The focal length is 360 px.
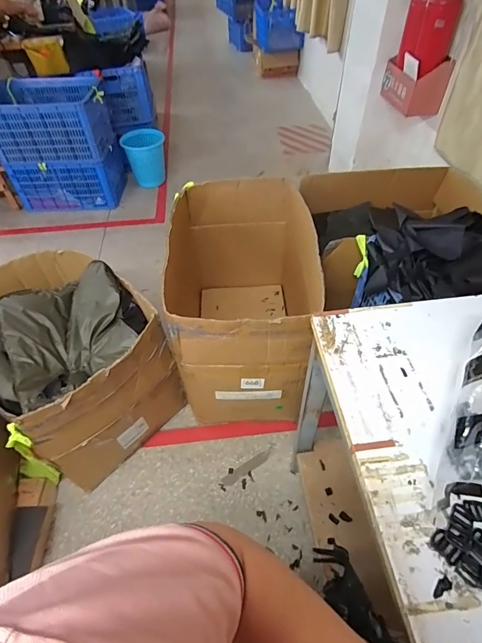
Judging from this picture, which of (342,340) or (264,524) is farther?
(264,524)

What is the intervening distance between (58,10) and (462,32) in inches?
83.34

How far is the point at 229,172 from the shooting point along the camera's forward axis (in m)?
2.58

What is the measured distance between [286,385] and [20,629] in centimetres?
100.2

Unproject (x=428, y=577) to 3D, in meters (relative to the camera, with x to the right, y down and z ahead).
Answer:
(0.222, 0.304, 0.432)

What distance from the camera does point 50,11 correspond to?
206.4cm

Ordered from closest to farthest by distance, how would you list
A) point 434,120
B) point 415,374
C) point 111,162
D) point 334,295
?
point 415,374 < point 334,295 < point 434,120 < point 111,162

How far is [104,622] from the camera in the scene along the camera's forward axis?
0.546 feet

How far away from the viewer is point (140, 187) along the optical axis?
89.53 inches

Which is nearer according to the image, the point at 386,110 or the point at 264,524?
the point at 264,524

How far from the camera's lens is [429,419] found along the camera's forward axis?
1.832 feet

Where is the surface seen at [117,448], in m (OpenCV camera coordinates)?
(-0.389, 0.400, 1.147)

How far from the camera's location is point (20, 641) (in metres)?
0.14

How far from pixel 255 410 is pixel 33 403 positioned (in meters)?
0.67

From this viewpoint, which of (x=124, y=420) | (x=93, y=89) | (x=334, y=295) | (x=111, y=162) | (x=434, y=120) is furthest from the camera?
(x=111, y=162)

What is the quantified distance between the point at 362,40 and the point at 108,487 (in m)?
2.16

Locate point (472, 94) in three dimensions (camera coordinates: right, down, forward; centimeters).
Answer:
(83.0, -81.3, 130.2)

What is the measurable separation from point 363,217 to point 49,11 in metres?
2.15

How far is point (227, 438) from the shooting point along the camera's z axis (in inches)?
52.04

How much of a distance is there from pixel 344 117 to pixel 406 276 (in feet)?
4.99

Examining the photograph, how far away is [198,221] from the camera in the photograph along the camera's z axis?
1.44 meters

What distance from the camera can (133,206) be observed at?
87.68 inches

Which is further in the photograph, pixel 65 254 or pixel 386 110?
pixel 386 110
